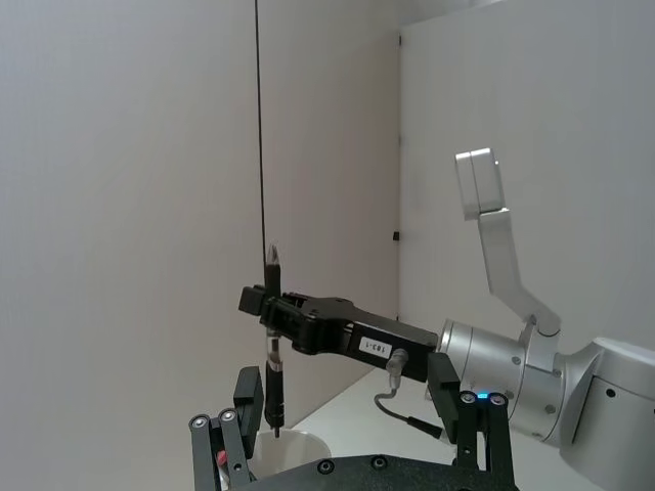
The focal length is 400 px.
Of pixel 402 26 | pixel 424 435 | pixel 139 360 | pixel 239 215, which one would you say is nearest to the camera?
pixel 139 360

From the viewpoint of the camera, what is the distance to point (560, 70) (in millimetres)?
671

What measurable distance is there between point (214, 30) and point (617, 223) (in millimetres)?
660

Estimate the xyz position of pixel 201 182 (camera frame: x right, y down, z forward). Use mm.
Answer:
(-137, -61, 431)

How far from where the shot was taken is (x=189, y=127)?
16.38 inches

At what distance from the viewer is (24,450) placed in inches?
11.72

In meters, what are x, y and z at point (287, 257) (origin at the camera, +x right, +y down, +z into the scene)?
(-0.058, 0.025, 0.556)

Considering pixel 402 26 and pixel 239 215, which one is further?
pixel 402 26

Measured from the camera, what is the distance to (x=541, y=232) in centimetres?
70.9

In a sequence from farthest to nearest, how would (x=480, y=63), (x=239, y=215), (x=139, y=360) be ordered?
(x=480, y=63)
(x=239, y=215)
(x=139, y=360)

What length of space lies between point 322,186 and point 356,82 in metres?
0.21

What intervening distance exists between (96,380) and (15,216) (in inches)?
5.88

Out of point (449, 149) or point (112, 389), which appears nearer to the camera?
point (112, 389)

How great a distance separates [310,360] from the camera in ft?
1.99

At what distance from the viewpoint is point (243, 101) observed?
1.568 feet

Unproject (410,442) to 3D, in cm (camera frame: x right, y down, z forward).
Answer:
(11.2, 28.0, 55.2)

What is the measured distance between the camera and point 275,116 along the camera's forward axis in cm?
52.5

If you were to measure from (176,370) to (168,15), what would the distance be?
35.3 cm

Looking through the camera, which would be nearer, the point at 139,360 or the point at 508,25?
the point at 139,360

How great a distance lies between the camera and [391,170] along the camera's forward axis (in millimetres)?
820

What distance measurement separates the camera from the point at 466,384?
0.25m

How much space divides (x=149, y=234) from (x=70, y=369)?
0.430ft

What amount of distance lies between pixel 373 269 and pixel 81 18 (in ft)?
1.90
